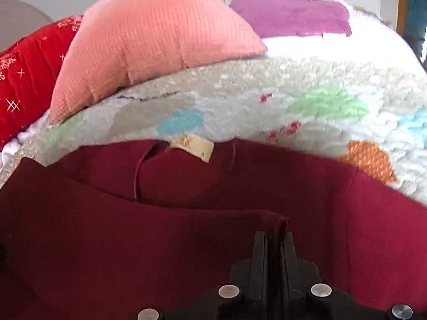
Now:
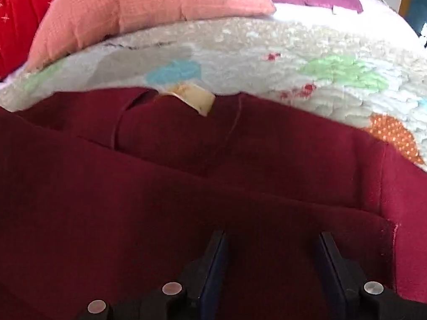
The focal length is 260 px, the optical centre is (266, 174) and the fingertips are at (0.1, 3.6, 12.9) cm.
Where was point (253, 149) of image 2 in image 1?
[245, 185]
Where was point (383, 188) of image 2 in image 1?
[351, 210]
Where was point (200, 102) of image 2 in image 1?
[202, 150]
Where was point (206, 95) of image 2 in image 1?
[207, 144]
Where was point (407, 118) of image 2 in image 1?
[384, 140]
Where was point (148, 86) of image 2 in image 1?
[159, 138]
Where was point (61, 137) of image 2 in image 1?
[88, 189]
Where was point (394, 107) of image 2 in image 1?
[373, 131]
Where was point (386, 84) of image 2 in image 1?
[367, 109]
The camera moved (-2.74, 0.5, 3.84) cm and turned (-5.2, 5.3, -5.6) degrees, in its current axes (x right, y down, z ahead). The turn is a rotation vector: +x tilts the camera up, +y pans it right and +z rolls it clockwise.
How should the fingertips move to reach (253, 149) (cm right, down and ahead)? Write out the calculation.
Same point in image 1: (245, 185)
Lens distortion: small
With the camera's turn undone = (245, 185) rotated by (5.2, -5.3, 5.6) degrees = (221, 158)
Parallax in x = 221 - 253 = -32 px
Pixels from centre = 221 - 266 = -45 px
Depth = (focal length · move right - pixels from centre · move ahead) / parallax = (260 · (-2.74) - (-45) · 3.84) / (-32) = (-712.4 - (-172.8)) / (-32) = -539.6 / (-32) = 16.9 cm
Right of the camera = (x - centre x) · depth / focal length = (253 - 266) · 16.9 / 260 = -0.8 cm
Down from the camera = (y - centre y) · depth / focal length = (149 - 174) · 16.9 / 260 = -1.6 cm
Offset = (right, down, depth) - fingertips = (-0.8, -1.6, 16.9) - (0.1, 3.6, 12.9) = (-0.9, -5.2, 4.0) cm
Would closing now pinch that exact spot? no
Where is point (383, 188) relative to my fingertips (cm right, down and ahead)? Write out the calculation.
Same point in image 1: (351, 210)
Lens distortion: too large to triangulate
Estimated depth ≈ 13.9 cm
Right of the camera ≈ 6.8 cm
Down from the camera ≈ 0.8 cm
Offset = (right, down, depth) - fingertips = (6.8, 0.8, 13.9) - (0.1, 3.6, 12.9) = (6.7, -2.8, 1.0) cm
Would closing now pinch that exact spot? no
